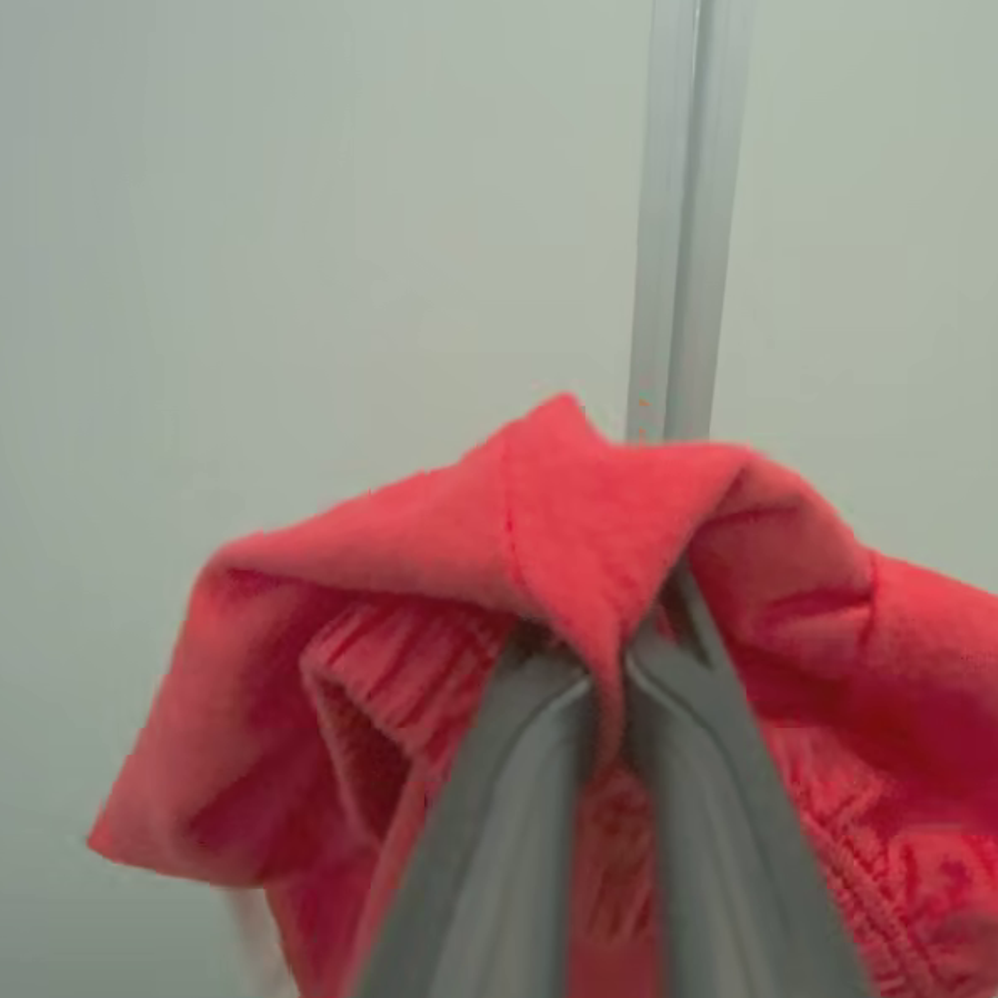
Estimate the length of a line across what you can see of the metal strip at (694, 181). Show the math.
Real span ≈ 7.0 cm
Endpoints: (642, 177), (733, 185)
Span in pixels = √((733 − 642)² + (185 − 177)²) = 91 px
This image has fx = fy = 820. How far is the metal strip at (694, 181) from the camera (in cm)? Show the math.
Distance = focal length × real span / span in pixels = 820 × 7.0 / 91 = 63.1 cm
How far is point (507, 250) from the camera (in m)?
0.578
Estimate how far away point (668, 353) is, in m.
0.637
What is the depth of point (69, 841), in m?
0.617
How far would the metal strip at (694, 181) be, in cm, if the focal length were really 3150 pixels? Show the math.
Distance = focal length × real span / span in pixels = 3150 × 7.0 / 91 = 242.3 cm
